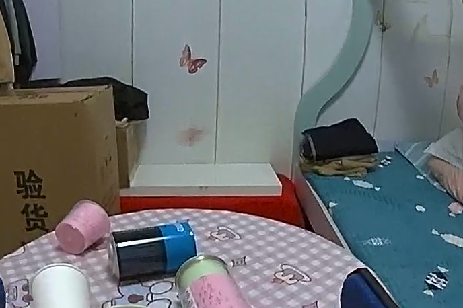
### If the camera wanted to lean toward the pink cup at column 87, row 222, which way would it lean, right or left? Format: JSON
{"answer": "left"}

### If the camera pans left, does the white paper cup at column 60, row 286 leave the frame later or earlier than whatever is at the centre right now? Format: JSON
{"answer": "later"}

